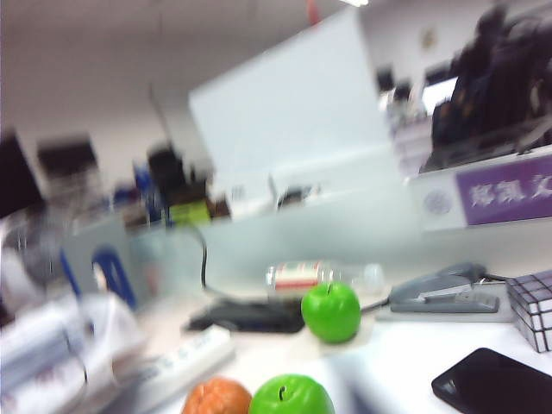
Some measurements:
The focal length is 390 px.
The gripper-frame vertical offset from the gripper line to the orange-red fruit @ [216, 399] comes out to 27.4 cm down.
The black phone @ [492, 384] sits 36.2 cm from the gripper's fingertips.
Horizontally, the orange-red fruit @ [216, 399] is offset from the gripper to the left.
The distance between the lens and the orange-red fruit @ [216, 399] is 37.8 cm.
